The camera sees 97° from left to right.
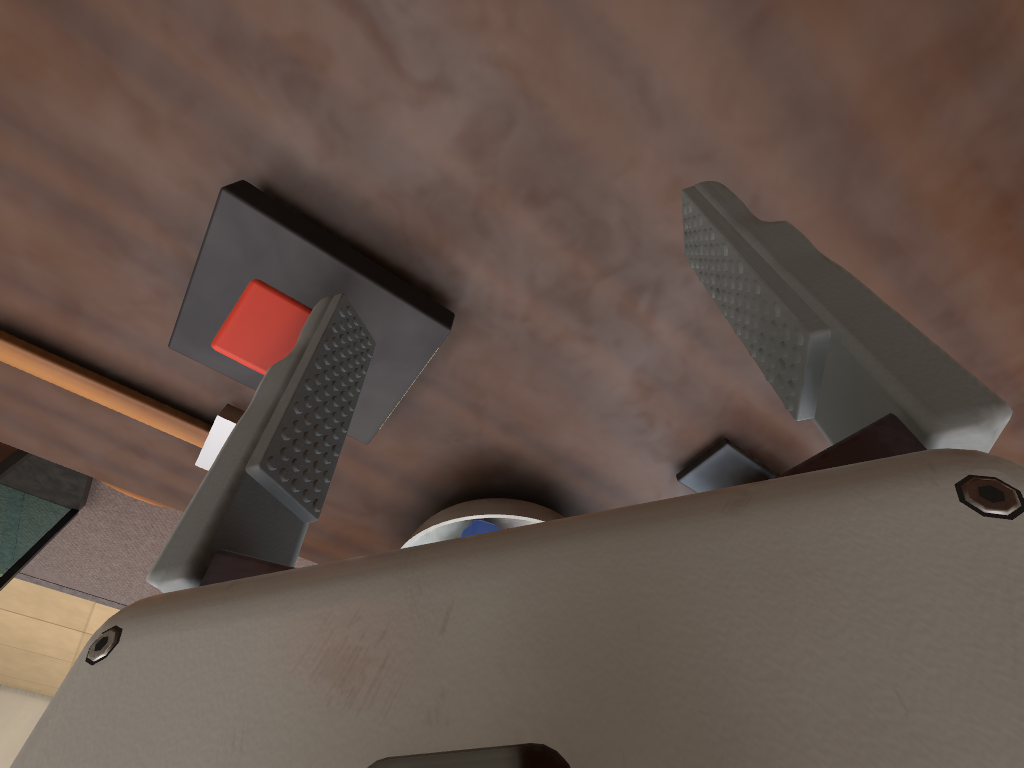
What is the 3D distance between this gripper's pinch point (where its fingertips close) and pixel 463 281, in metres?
0.140

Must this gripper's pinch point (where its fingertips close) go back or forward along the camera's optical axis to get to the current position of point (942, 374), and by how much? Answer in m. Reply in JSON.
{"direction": "back", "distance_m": 0.081}

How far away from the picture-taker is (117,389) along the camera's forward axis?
0.310m

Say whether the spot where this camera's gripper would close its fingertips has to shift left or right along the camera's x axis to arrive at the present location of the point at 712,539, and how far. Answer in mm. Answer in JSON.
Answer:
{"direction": "right", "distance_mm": 19}

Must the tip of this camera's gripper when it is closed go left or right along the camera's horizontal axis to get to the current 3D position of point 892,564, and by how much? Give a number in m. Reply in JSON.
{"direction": "right", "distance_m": 0.031}

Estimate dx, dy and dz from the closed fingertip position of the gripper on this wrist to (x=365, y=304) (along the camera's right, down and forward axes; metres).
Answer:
(-0.080, -0.010, 0.107)

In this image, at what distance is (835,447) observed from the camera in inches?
2.44

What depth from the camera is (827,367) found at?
78 mm

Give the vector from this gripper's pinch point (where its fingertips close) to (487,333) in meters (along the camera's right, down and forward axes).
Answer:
(-0.016, 0.001, 0.154)

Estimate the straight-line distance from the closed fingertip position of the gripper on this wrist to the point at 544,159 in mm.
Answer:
128

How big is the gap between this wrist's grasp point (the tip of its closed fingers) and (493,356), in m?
0.164

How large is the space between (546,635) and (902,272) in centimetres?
33.6

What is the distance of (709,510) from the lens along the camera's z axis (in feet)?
0.148

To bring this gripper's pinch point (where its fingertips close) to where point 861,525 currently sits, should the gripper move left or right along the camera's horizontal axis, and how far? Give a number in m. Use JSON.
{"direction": "right", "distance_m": 0.031}

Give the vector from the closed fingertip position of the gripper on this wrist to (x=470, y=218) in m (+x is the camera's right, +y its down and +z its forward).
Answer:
(-0.023, -0.059, 0.113)

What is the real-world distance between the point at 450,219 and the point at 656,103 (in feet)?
0.392

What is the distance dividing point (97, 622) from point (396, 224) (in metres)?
3.206

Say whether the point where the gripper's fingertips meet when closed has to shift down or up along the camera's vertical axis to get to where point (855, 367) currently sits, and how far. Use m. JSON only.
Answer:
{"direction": "down", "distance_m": 0.031}

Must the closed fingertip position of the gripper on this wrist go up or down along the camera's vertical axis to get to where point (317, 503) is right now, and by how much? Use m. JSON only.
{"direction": "down", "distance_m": 0.062}

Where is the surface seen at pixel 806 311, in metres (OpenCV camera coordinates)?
(0.051, -0.012, 0.078)
